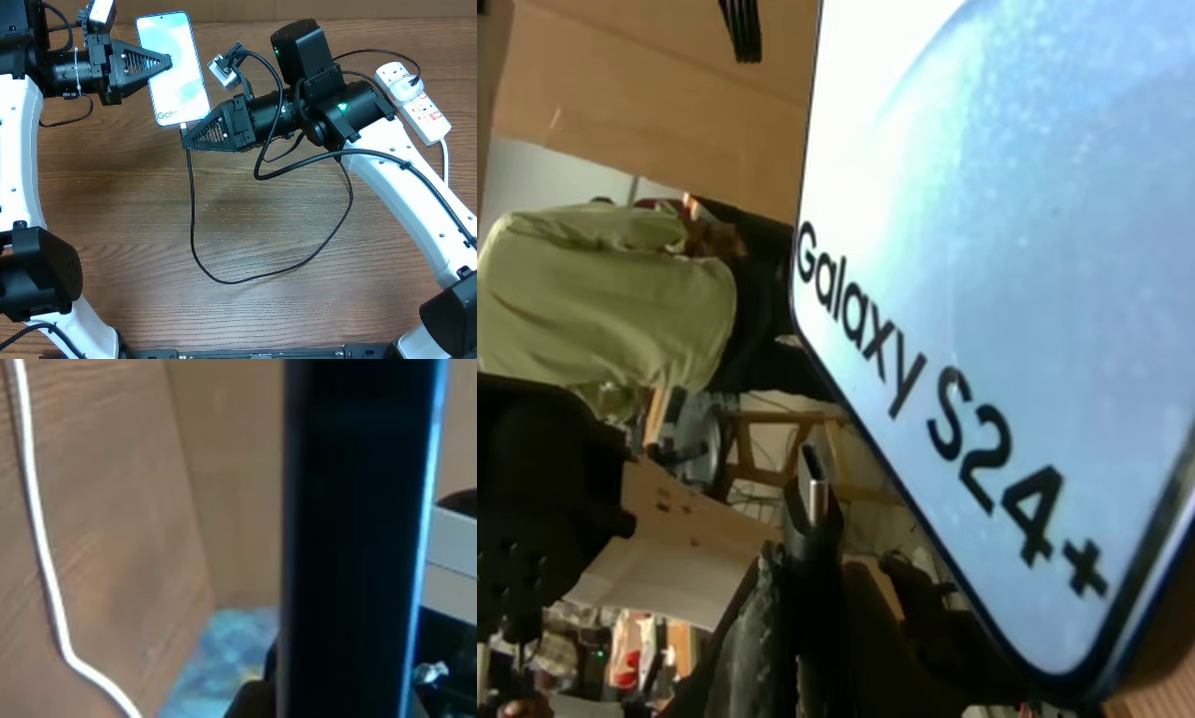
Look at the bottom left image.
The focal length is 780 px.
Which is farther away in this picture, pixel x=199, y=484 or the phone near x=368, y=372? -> pixel x=199, y=484
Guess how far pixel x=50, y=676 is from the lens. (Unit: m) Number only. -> 0.725
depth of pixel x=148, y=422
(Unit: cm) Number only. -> 99.2
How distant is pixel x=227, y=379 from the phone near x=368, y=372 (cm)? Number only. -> 102.8
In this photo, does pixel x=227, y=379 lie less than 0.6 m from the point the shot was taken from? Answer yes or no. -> No
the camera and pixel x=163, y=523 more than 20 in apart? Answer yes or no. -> Yes
